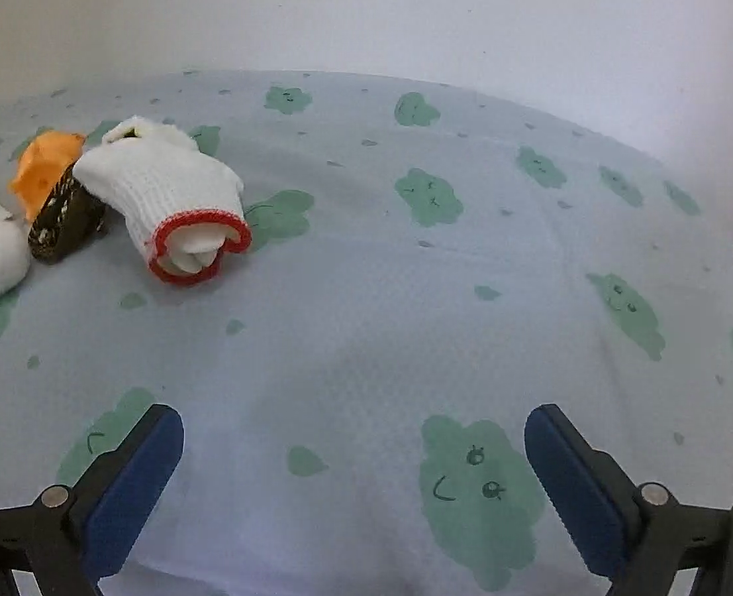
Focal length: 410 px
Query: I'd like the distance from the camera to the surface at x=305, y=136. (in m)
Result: 0.307 metres.
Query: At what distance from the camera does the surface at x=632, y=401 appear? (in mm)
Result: 162 millimetres.
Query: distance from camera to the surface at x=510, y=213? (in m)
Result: 0.260 metres.
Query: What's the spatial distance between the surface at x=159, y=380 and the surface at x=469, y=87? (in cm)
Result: 43.3 centimetres.
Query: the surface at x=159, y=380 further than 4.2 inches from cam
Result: Yes.
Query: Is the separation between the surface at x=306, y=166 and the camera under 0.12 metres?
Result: No.
